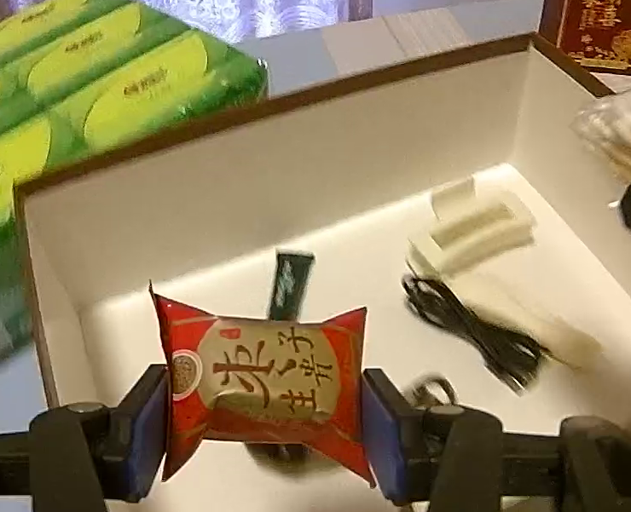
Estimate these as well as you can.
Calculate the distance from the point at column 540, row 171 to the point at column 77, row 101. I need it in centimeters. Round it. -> My estimate is 33 cm.
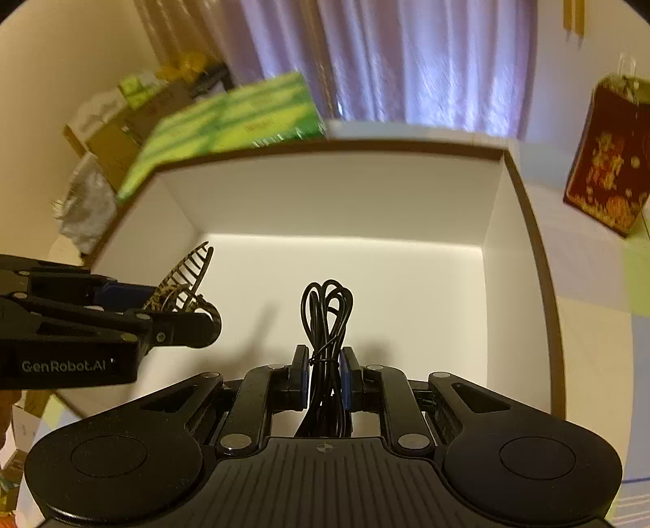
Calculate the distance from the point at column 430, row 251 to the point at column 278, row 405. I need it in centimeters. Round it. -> My estimate is 24 cm.
